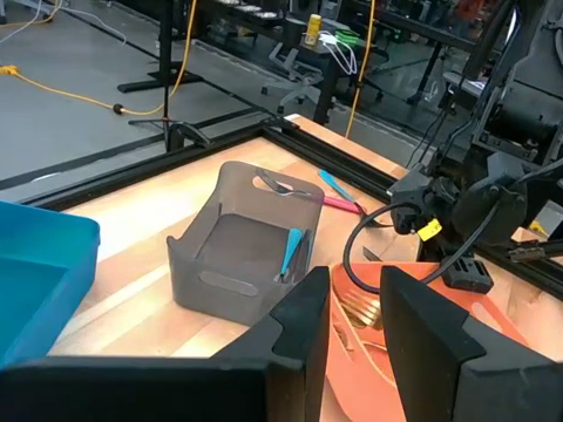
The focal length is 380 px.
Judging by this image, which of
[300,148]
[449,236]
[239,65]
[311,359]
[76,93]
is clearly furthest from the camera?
[239,65]

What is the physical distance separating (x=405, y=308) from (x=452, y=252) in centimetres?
38.8

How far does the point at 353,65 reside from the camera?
214.3 centimetres

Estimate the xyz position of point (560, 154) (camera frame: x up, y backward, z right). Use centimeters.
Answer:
(12.9, -79.6, 62.9)

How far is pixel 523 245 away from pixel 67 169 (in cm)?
201.1

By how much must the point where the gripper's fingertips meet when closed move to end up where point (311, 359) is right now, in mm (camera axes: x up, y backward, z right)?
(-4, 47, -16)

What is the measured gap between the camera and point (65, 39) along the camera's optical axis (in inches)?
133.01

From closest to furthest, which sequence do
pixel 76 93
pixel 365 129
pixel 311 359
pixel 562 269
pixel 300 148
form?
1. pixel 311 359
2. pixel 562 269
3. pixel 300 148
4. pixel 76 93
5. pixel 365 129

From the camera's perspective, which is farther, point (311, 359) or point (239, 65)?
point (239, 65)

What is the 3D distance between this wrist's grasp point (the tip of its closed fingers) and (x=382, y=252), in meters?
0.465

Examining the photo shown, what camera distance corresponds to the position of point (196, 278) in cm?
37.2

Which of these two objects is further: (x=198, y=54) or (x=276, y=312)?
(x=198, y=54)

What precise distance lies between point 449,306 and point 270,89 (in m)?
3.527

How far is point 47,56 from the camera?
3.013 metres

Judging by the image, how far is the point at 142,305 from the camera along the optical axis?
15.78 inches

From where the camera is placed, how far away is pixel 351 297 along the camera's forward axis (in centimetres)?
38.4

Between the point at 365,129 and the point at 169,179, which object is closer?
the point at 169,179

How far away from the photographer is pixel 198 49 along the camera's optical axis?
391.4 centimetres

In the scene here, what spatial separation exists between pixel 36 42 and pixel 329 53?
8.192 ft

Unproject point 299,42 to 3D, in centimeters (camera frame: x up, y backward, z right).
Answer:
(89.7, -202.4, 10.1)

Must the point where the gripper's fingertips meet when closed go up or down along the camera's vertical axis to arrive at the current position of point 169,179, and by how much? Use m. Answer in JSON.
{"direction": "up", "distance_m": 0.066}

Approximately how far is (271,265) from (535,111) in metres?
0.333

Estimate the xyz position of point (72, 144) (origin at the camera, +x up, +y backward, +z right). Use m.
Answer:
(0.358, -2.158, -1.123)

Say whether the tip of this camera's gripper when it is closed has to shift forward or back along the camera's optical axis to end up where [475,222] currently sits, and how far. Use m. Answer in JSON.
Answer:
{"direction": "forward", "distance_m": 0.233}

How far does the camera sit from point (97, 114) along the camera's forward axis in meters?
2.495

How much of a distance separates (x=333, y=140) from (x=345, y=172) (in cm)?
15.5

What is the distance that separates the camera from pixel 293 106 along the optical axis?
10.458 ft
